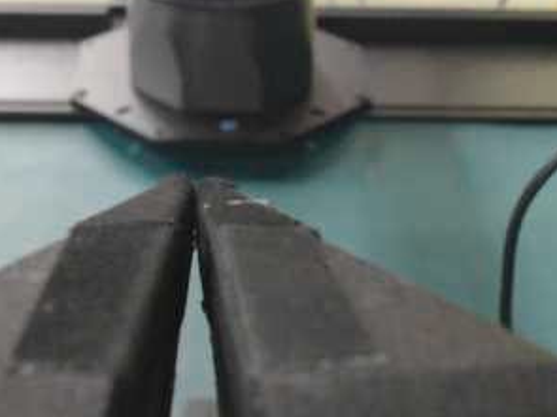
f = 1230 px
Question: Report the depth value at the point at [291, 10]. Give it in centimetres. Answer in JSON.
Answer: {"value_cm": 74.6}

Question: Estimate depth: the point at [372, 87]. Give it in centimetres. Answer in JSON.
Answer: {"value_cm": 87.8}

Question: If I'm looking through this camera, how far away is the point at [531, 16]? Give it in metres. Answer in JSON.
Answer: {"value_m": 0.958}

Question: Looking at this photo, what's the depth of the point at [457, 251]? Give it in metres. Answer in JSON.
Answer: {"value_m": 0.702}

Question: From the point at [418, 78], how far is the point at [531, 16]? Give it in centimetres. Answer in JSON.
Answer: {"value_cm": 12.5}

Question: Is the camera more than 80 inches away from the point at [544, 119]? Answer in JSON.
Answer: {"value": false}

